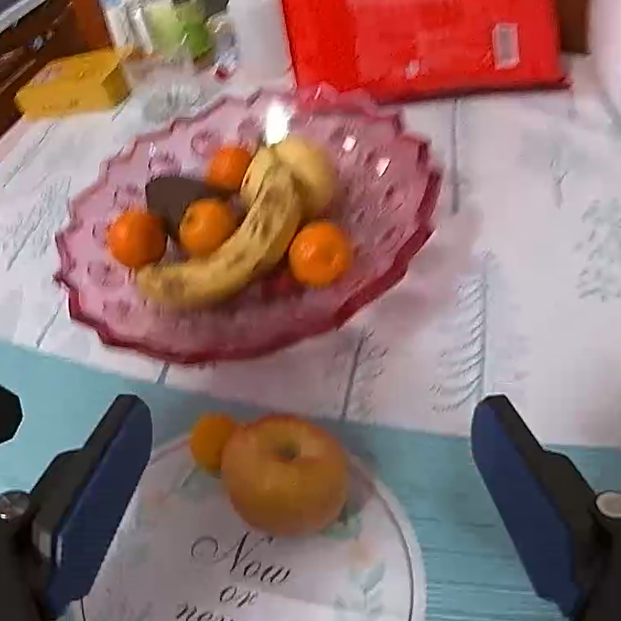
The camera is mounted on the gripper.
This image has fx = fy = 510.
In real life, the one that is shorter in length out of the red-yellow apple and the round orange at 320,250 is the round orange.
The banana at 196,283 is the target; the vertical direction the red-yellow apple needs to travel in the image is up.
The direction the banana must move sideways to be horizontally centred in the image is right.
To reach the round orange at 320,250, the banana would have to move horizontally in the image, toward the right.
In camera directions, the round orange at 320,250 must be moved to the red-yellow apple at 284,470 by 1in to the left, 4in down and 4in back.
